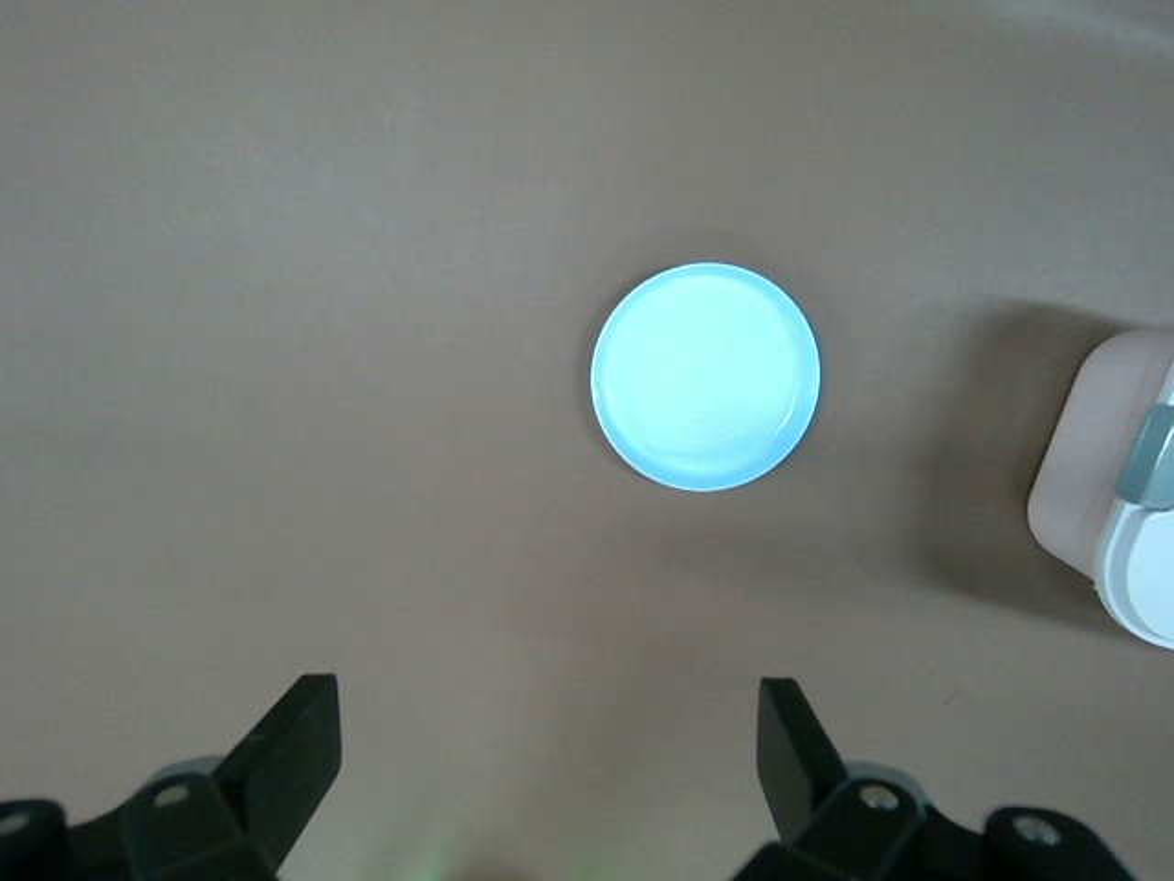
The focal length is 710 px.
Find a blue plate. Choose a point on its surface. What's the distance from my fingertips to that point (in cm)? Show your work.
Where the fingertips would meet: at (548, 717), depth ≈ 16.4 cm
Blue plate: at (707, 356), depth ≈ 58.8 cm
Ahead = object depth - fingertip depth = 58.8 - 16.4 = 42.4 cm
Right of the fingertips ≈ 10.5 cm
Down from the fingertips ≈ -13.8 cm
Straight-line distance = √(ahead² + right² + down²) = √(42.4² + 10.5² + (-13.8)²) = 45.8 cm
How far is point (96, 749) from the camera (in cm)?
67.1
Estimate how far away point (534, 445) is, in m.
0.610
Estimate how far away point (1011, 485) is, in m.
0.605
